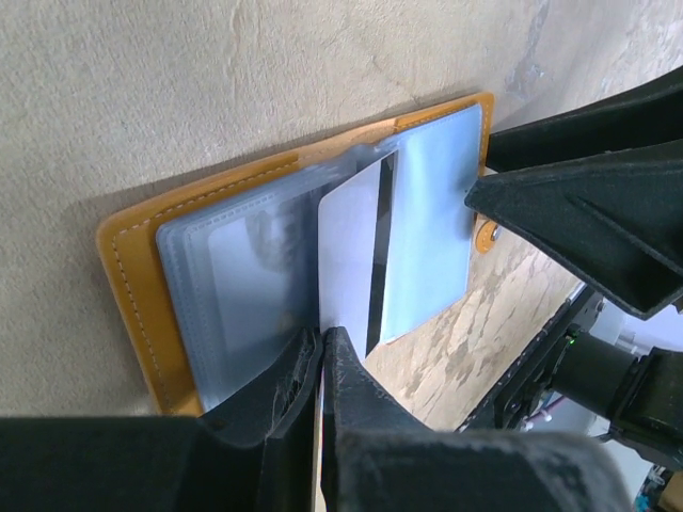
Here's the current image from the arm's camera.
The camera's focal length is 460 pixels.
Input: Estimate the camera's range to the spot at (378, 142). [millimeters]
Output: That's 152 mm.
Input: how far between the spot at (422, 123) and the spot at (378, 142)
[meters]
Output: Close to 0.022 m.
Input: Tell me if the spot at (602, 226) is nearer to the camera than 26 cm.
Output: yes
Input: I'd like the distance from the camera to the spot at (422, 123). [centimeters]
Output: About 16.3 cm from the camera.
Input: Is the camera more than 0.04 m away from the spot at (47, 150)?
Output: yes
